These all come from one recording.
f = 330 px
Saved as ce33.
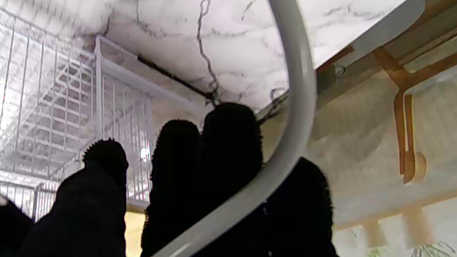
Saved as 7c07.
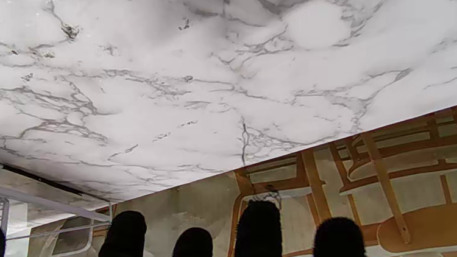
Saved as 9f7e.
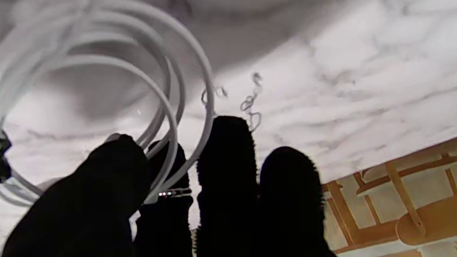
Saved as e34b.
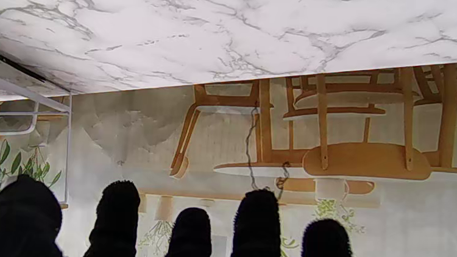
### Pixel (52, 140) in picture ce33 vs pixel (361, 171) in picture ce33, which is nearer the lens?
Pixel (52, 140) in picture ce33

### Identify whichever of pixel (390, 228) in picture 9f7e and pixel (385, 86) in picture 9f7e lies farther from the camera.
Pixel (390, 228) in picture 9f7e

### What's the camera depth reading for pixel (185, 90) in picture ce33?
42.4 cm

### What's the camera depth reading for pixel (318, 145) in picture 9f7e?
26.9 cm

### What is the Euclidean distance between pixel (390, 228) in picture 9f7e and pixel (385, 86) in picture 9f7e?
47.7 cm

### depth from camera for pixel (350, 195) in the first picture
58.4 cm

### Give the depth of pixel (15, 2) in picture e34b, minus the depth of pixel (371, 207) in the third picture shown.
-37.7 cm

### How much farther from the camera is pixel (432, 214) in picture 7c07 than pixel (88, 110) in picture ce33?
8.3 cm

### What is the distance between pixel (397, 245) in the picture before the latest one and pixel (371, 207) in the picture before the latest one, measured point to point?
7.3 cm

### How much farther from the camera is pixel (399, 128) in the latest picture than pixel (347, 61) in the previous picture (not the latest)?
44.3 cm

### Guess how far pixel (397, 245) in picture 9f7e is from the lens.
57.6 cm

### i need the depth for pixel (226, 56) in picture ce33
39.9 cm

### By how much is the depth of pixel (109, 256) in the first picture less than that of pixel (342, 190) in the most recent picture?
50.7 cm

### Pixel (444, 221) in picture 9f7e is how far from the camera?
55.5 cm

